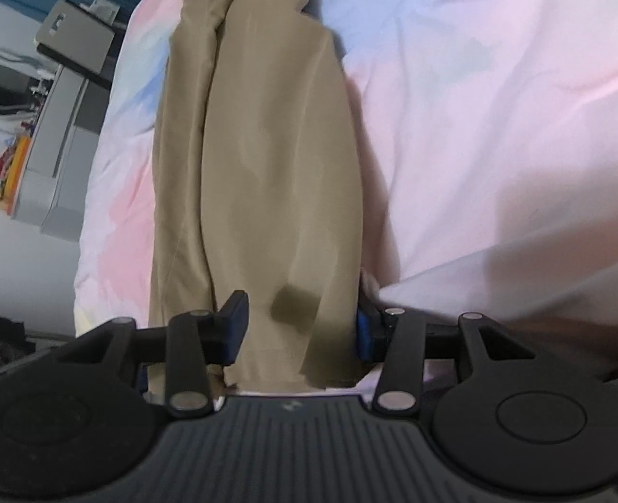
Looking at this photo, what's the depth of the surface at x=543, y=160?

0.120m

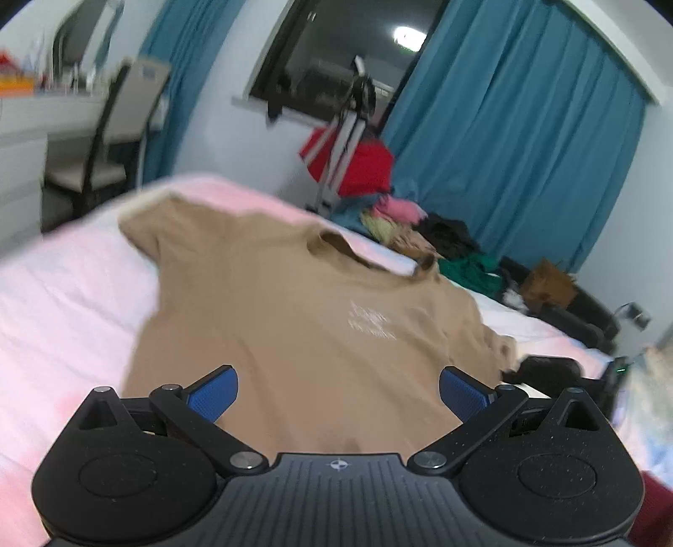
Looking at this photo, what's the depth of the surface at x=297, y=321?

0.325m

